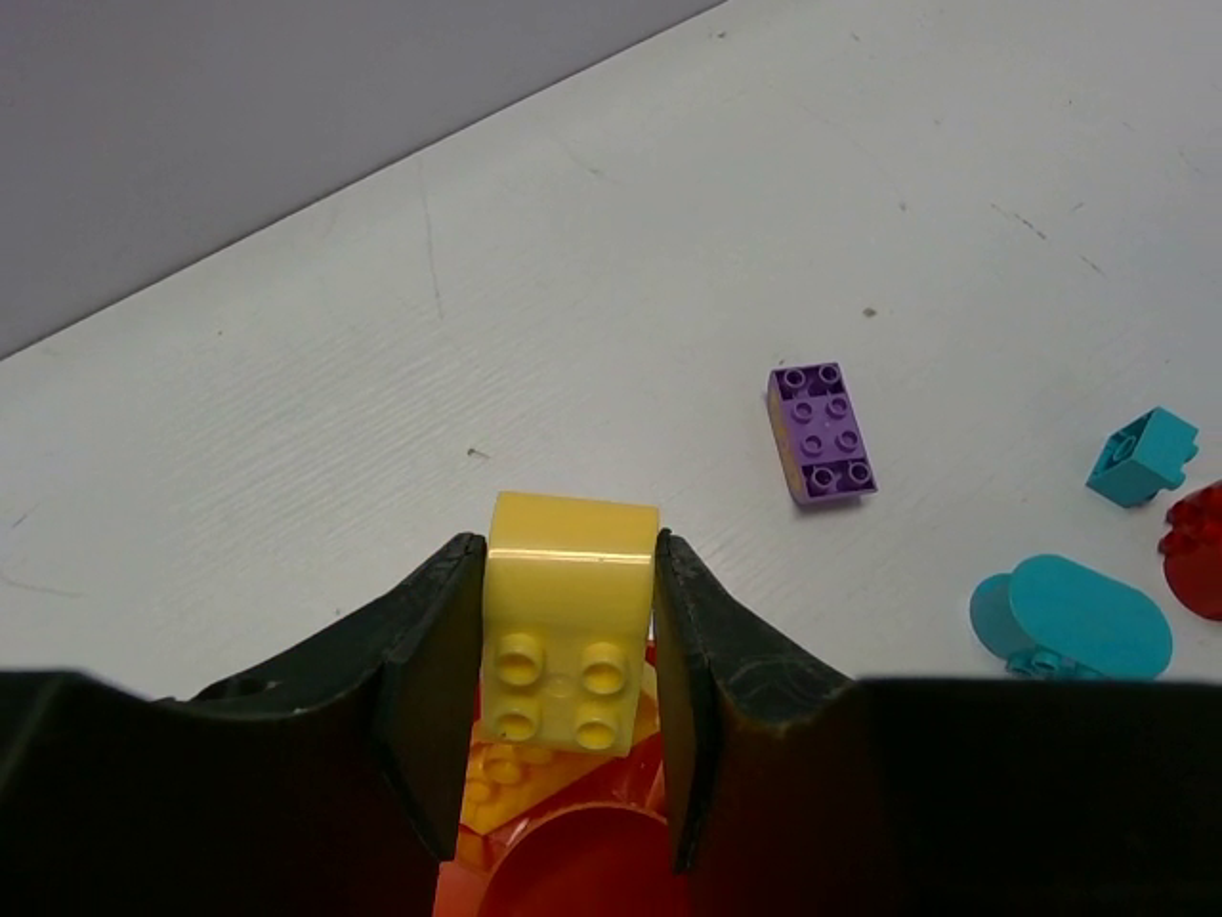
Operator: A guess about which side of the small teal brick at (1142, 459) the purple brick at (816, 430) is on turned out correct. Which side was guessed, right or left?
Robot: left
Operator: Name the side of the purple brick at (816, 430) where the yellow brick at (569, 562) isn't, right or left.
Robot: right
Operator: If the camera may only move in a straight line, which of the yellow brick at (569, 562) or the small teal brick at (1142, 459) is the longer trip to bump?
Robot: the small teal brick
Operator: Counting sideways only, which of the yellow brick at (569, 562) or the small teal brick at (1142, 459) sits farther from the left side of the frame?
Robot: the small teal brick
